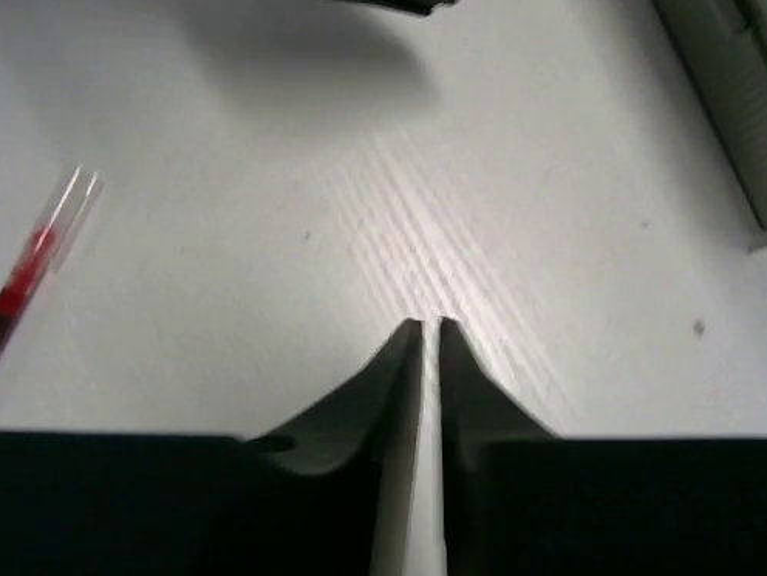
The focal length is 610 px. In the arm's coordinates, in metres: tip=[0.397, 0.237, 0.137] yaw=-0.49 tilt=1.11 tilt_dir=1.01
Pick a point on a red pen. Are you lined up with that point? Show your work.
Red pen: at (51, 236)
Where the gripper would land if lowered vertically: (405, 364)
Error right in the picture ≈ -0.151 m
Error up in the picture ≈ 0.052 m
Picture right, in the arm's axes = (cos(yaw), sin(yaw)) = (cos(-0.49), sin(-0.49)) = (0.882, -0.471)
Picture up, in the arm's axes = (-sin(yaw), cos(yaw)) = (0.471, 0.882)
Move = error right * picture right + error up * picture up = -0.151 * (0.882, -0.471) + 0.052 * (0.471, 0.882) = (-0.109, 0.117) m
Goal = tip + move = (0.397, 0.237) + (-0.109, 0.117) = (0.288, 0.354) m
Length of the move = sqrt((-0.109)^2 + 0.117^2) = 0.160 m
Lined up (within 0.02 m)? 0.160 >= 0.02, so no
